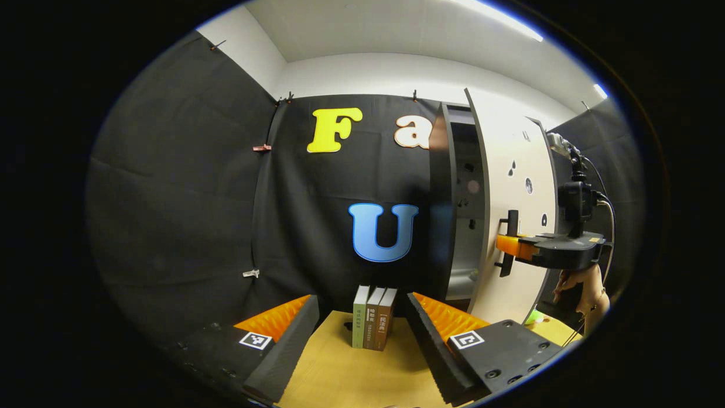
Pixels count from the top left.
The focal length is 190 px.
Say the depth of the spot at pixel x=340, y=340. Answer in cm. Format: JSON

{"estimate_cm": 55.8}

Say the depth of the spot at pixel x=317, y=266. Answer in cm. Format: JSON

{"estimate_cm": 88.5}

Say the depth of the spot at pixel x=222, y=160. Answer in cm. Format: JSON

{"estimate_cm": 60.1}

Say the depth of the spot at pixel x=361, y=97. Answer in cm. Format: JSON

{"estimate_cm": 99.8}

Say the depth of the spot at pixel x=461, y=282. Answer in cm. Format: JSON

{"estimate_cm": 51.5}

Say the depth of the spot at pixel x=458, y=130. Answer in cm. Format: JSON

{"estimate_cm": 57.8}

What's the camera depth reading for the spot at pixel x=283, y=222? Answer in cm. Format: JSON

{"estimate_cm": 88.9}

